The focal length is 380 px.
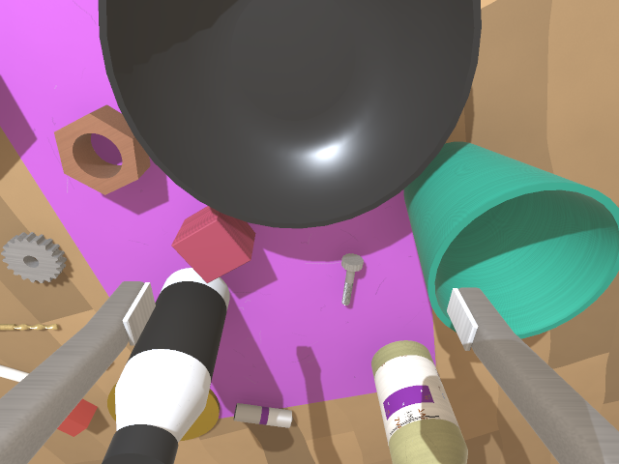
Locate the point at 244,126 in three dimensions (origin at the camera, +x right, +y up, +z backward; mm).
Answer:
(-36, 58, -205)

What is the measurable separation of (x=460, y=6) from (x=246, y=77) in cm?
10.4

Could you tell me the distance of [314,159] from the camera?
210mm

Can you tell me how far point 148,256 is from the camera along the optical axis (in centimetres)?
25.3

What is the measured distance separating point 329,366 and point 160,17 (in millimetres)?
269

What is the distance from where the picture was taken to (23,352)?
295 mm

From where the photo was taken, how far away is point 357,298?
278 mm

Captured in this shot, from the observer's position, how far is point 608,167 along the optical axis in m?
0.23

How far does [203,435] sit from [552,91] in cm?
39.0

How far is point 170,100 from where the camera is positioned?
0.18 m

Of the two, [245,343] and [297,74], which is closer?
[297,74]

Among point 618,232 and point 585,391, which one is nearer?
point 618,232

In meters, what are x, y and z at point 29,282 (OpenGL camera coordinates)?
(-0.194, -0.035, -0.261)

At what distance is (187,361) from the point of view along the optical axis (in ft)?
0.64

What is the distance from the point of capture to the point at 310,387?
328 mm

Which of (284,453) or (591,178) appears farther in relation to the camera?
(284,453)

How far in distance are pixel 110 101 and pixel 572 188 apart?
8.65 inches
